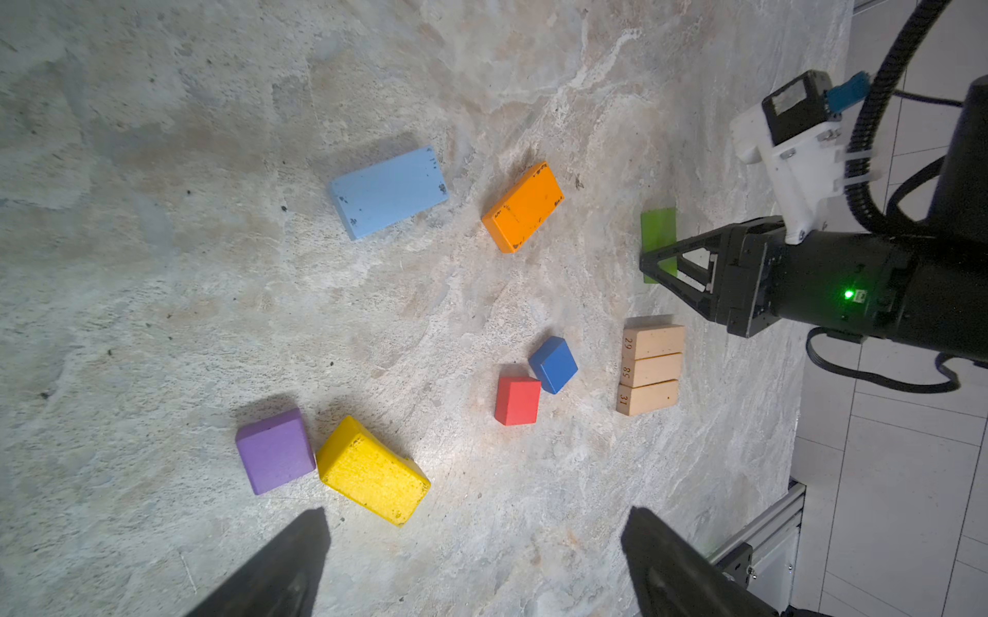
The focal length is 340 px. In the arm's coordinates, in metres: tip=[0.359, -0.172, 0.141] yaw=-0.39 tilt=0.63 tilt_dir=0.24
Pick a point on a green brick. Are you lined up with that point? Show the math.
Green brick: pixel (656, 219)
Going straight down, the gripper lands at: (360, 396)
Gap right in the picture: about 0.270 m
Gap up in the picture: about 0.119 m
Picture right, in the arm's axes = (cos(yaw), sin(yaw)) = (cos(-0.39), sin(-0.39)) = (0.925, -0.380)
Picture up, in the arm's axes = (-sin(yaw), cos(yaw)) = (0.380, 0.925)
Move = gap right * picture right + gap up * picture up = 0.270 * (0.925, -0.380) + 0.119 * (0.380, 0.925) = (0.295, 0.007) m
Goal = tip + move = (0.359, -0.172) + (0.295, 0.007) = (0.654, -0.165) m
Distance to move = sqrt(0.295^2 + 0.007^2) = 0.295 m
Lined up (within 0.02 m)? 0.295 >= 0.02, so no
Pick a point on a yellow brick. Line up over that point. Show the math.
Yellow brick: pixel (362, 470)
Going straight down, the gripper lands at: (360, 396)
Gap right in the picture: about -0.006 m
Gap up in the picture: about -0.030 m
Picture right, in the arm's axes = (cos(yaw), sin(yaw)) = (cos(-0.39), sin(-0.39)) = (0.925, -0.380)
Picture up, in the arm's axes = (-sin(yaw), cos(yaw)) = (0.380, 0.925)
Move = gap right * picture right + gap up * picture up = -0.006 * (0.925, -0.380) + (-0.030) * (0.380, 0.925) = (-0.017, -0.025) m
Goal = tip + move = (0.359, -0.172) + (-0.017, -0.025) = (0.342, -0.197) m
Distance to move = sqrt((-0.017)^2 + (-0.025)^2) = 0.030 m
Already lined up (within 0.02 m)? 0.030 >= 0.02, so no
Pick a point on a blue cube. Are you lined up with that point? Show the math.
Blue cube: pixel (553, 365)
Going straight down, the gripper lands at: (360, 396)
Gap right in the picture: about 0.140 m
Gap up in the picture: about 0.004 m
Picture right, in the arm's axes = (cos(yaw), sin(yaw)) = (cos(-0.39), sin(-0.39)) = (0.925, -0.380)
Picture up, in the arm's axes = (-sin(yaw), cos(yaw)) = (0.380, 0.925)
Move = gap right * picture right + gap up * picture up = 0.140 * (0.925, -0.380) + 0.004 * (0.380, 0.925) = (0.131, -0.050) m
Goal = tip + move = (0.359, -0.172) + (0.131, -0.050) = (0.490, -0.222) m
Distance to move = sqrt(0.131^2 + (-0.050)^2) = 0.140 m
Lined up (within 0.02 m)? 0.140 >= 0.02, so no
